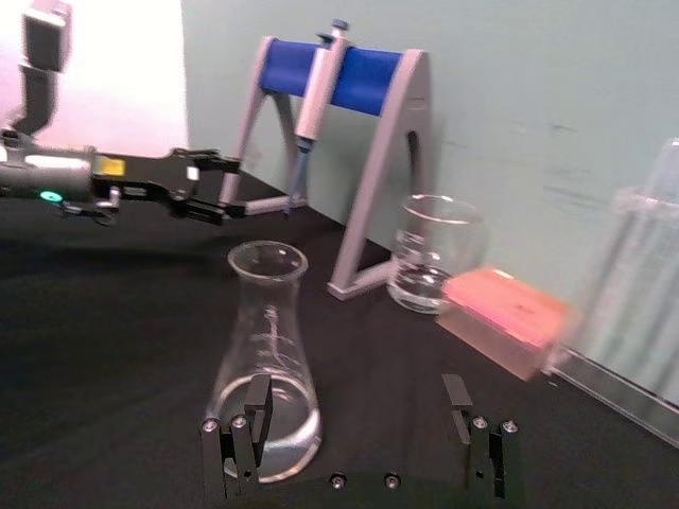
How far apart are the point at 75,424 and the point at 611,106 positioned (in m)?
0.517

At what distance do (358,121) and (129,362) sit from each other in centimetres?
45.4

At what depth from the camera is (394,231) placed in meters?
0.622

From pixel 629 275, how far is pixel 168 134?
1.063 meters

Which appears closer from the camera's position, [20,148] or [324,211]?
[20,148]

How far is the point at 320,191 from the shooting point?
0.735 meters

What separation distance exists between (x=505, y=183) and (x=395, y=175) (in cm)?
16.6

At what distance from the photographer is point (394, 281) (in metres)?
0.495

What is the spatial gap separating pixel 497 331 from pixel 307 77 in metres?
0.383

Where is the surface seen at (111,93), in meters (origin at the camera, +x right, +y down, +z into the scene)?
(-0.532, -0.381, 0.981)

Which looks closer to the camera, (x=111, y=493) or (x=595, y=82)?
(x=111, y=493)

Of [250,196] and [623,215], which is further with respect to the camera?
[250,196]

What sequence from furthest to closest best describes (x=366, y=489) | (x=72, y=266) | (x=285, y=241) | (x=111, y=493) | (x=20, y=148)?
(x=285, y=241) > (x=72, y=266) > (x=20, y=148) > (x=111, y=493) > (x=366, y=489)

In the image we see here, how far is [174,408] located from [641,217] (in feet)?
1.396

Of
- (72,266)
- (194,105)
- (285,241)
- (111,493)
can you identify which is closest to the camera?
(111,493)

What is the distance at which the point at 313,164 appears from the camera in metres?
0.735

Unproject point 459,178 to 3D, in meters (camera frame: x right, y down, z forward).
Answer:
(0.153, -0.094, 0.518)

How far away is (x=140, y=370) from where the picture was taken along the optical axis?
1.159 feet

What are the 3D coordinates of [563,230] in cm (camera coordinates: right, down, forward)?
(23.8, -2.5, 43.5)

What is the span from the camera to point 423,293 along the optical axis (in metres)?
0.472

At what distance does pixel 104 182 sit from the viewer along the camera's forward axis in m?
0.402

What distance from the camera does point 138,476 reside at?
0.270 metres

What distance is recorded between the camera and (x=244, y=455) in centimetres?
12.7
